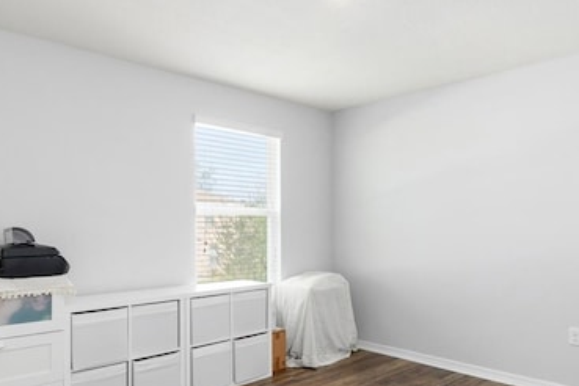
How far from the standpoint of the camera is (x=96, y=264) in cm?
338

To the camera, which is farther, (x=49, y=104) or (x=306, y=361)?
(x=306, y=361)

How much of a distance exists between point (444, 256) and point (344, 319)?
3.68 ft

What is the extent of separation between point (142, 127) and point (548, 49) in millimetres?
2942

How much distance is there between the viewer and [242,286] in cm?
378

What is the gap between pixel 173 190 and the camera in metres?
3.83

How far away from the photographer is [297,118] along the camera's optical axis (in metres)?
4.80

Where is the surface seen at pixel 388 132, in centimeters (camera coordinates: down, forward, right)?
(-56, 454, 94)

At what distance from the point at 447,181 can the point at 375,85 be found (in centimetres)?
102

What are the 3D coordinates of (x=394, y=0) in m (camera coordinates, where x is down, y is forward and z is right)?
(-1.02, 2.65, 0.57)

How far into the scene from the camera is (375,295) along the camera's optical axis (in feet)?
14.9

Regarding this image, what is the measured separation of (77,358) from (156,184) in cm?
140

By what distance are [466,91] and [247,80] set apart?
1.81m

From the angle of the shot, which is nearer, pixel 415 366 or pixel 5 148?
pixel 5 148

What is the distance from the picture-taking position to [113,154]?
353 centimetres

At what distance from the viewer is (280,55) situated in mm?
3492

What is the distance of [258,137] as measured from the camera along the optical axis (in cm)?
452

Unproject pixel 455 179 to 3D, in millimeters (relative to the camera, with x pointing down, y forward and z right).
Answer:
(-106, 3987, 1412)

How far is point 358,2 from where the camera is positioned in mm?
2669

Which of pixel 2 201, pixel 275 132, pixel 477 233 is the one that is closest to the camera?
pixel 2 201

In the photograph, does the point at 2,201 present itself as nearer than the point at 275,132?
Yes

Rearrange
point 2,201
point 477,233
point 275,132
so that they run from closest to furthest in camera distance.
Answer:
point 2,201 → point 477,233 → point 275,132

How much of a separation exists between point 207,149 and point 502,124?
2.39 meters
